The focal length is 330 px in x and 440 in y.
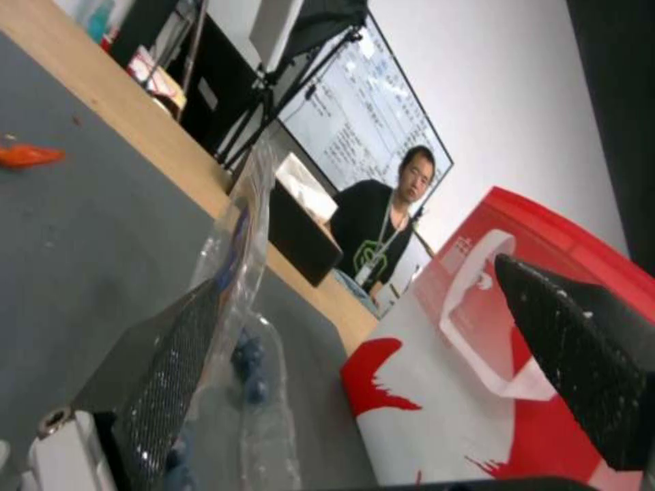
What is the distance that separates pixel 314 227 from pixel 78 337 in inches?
17.93

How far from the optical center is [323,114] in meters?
2.594

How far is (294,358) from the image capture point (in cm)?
40.9

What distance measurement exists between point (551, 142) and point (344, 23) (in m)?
2.888

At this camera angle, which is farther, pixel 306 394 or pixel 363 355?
pixel 363 355

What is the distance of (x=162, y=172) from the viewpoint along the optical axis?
43.8cm

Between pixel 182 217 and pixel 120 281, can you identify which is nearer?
pixel 120 281

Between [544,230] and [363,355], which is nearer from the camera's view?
[544,230]

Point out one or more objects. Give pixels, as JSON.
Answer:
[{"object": "lid", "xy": [239, 232]}]

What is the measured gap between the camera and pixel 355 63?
2540 mm

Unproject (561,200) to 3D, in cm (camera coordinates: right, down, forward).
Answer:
(244.3, -39.0, 345.8)

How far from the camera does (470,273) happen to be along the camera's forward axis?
35.2 centimetres

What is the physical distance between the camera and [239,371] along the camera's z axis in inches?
11.84

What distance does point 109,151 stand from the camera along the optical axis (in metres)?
0.364

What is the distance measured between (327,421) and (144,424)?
32.6 cm

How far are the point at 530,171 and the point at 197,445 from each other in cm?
375.4

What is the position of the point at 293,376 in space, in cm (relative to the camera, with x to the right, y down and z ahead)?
(-3.7, 10.6, 37.7)

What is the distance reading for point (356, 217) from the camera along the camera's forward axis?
2.093 m
